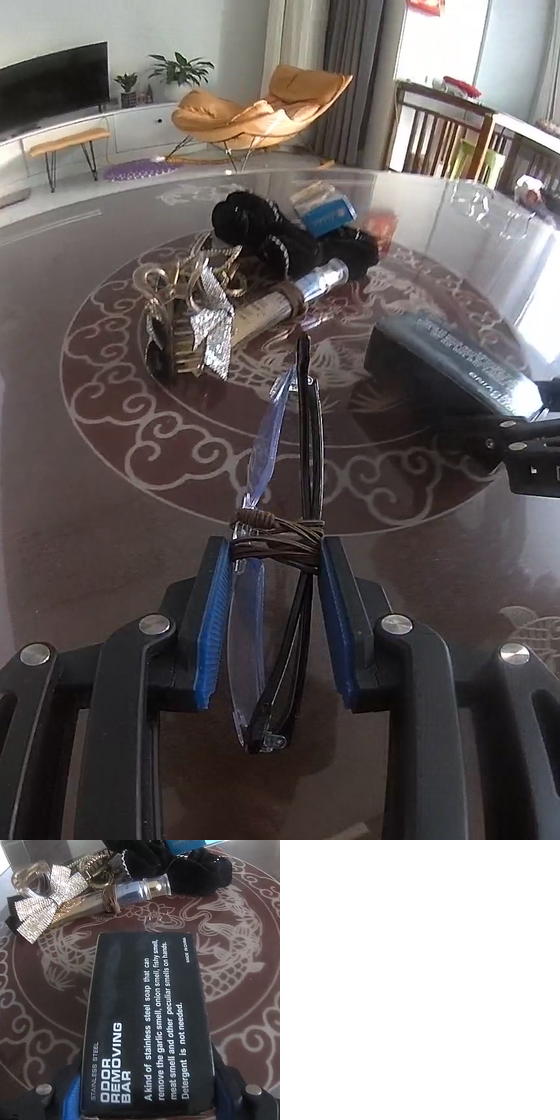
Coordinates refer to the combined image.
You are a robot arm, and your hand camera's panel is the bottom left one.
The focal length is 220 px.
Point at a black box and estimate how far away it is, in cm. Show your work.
Pixel: (147, 1024)
Edge pixels: (86, 1025), (208, 1025)
Size in the image = 208 - 86 = 122 px
Physical size ≈ 6.1 cm
Distance = focal length × physical size / size in the image = 220 × 6.1 / 122 = 11.0 cm
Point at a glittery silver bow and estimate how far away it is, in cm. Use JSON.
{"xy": [47, 906], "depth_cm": 17.9}
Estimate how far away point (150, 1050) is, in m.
0.099
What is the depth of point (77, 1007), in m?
0.162
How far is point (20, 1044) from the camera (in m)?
0.150
